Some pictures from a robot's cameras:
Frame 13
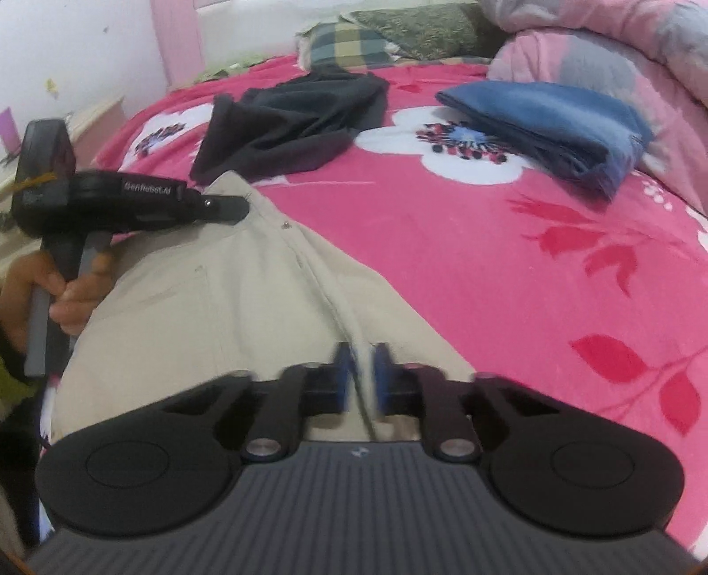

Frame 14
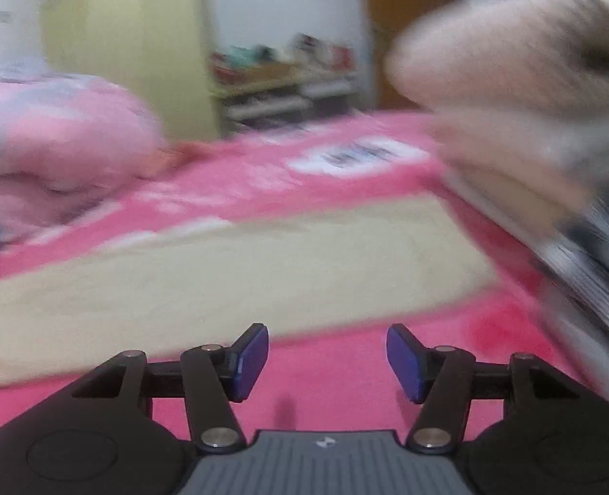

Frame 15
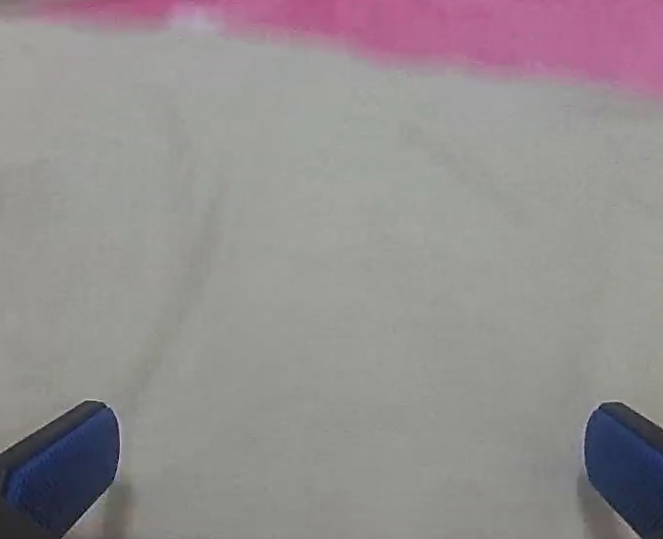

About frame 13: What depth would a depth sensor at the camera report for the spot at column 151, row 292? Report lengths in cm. Approx. 19.3 centimetres
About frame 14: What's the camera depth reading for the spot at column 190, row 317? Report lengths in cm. Approx. 26.2 centimetres
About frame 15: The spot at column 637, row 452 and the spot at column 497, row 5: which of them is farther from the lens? The spot at column 497, row 5
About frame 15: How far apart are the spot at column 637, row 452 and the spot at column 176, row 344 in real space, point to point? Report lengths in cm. Approx. 12.4 centimetres
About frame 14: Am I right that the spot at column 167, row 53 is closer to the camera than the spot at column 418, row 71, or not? Nope
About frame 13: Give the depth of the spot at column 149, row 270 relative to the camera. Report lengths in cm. Approx. 20.8 centimetres
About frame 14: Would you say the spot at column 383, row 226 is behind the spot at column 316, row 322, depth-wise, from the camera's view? Yep
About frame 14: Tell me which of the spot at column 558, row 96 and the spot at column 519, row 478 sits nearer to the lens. The spot at column 519, row 478
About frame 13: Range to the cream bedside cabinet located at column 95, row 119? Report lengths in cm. Approx. 54.2 centimetres
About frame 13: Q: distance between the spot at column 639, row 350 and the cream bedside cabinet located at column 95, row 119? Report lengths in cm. Approx. 102.1 centimetres
